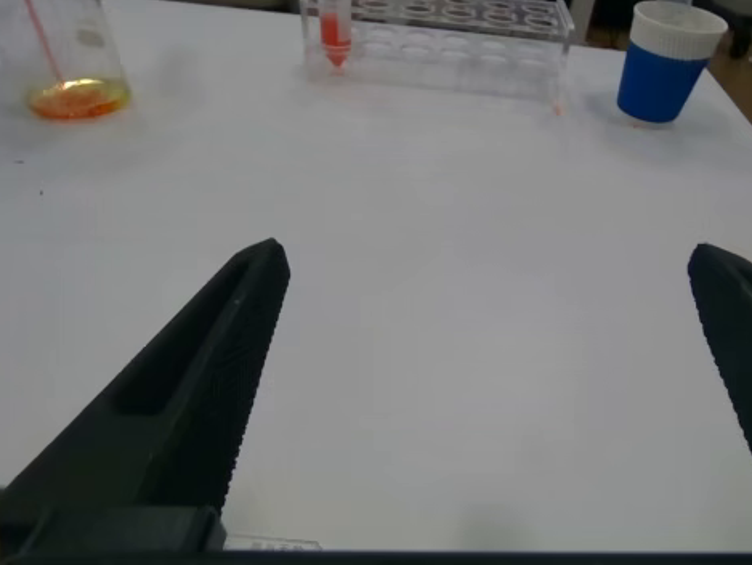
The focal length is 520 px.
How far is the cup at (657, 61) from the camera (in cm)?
43.2
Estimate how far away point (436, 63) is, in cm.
48.8
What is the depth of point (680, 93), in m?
0.460
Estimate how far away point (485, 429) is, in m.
0.249
